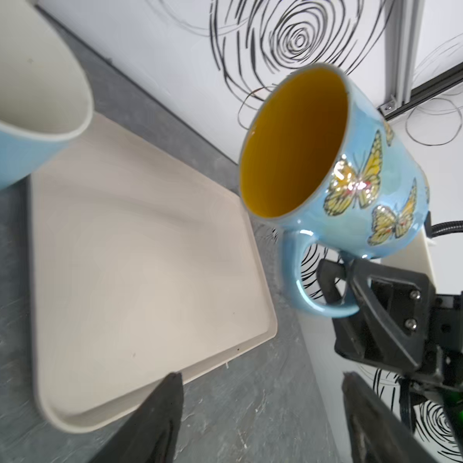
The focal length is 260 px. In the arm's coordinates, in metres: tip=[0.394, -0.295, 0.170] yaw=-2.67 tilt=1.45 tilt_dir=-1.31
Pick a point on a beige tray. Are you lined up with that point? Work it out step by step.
Beige tray: at (151, 299)
Spot straight below the gripper: (13, 452)
Offset right in the picture ≈ 0.047 m
Offset up in the picture ≈ 0.124 m
Picture right, in the arm's axes = (cos(yaw), sin(yaw)) = (cos(-2.67), sin(-2.67)) = (-0.891, -0.454)
Picture up, in the arm's axes = (-sin(yaw), cos(yaw)) = (0.454, -0.891)
Move = offset right · picture right + offset up · picture up = 0.047 · (-0.891, -0.454) + 0.124 · (0.454, -0.891) = (0.014, -0.132) m
Goal = tip + move = (0.394, -0.295) + (0.014, -0.132) = (0.408, -0.427) m
Length of the move = √(0.014² + (-0.132)²) = 0.133 m
Lined up (within 0.02 m)? 0.133 ≥ 0.02, so no
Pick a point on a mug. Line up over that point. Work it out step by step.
Mug: at (334, 180)
Spot straight below the gripper: (13, 452)
Offset right in the picture ≈ -0.018 m (measured parallel to the ground, though from here the point appears right of the landing spot)
Offset up in the picture ≈ 0.068 m
Picture right, in the arm's axes = (cos(yaw), sin(yaw)) = (cos(-2.67), sin(-2.67)) = (-0.891, -0.454)
Picture up, in the arm's axes = (-sin(yaw), cos(yaw)) = (0.454, -0.891)
Move = offset right · picture right + offset up · picture up = -0.018 · (-0.891, -0.454) + 0.068 · (0.454, -0.891) = (0.047, -0.052) m
Goal = tip + move = (0.394, -0.295) + (0.047, -0.052) = (0.441, -0.347) m
Length of the move = √(0.047² + (-0.052)²) = 0.070 m
Lined up to begin with (within 0.02 m)? 0.070 ≥ 0.02, so no
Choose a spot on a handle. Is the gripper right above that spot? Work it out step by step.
Handle: at (295, 240)
Spot straight below the gripper: (13, 452)
Offset right in the picture ≈ 0.002 m
Offset up in the picture ≈ 0.065 m
Picture right, in the arm's axes = (cos(yaw), sin(yaw)) = (cos(-2.67), sin(-2.67)) = (-0.891, -0.454)
Picture up, in the arm's axes = (-sin(yaw), cos(yaw)) = (0.454, -0.891)
Move = offset right · picture right + offset up · picture up = 0.002 · (-0.891, -0.454) + 0.065 · (0.454, -0.891) = (0.028, -0.059) m
Goal = tip + move = (0.394, -0.295) + (0.028, -0.059) = (0.422, -0.354) m
Length of the move = √(0.028² + (-0.059)²) = 0.065 m
Lined up (within 0.02 m)? 0.065 ≥ 0.02, so no
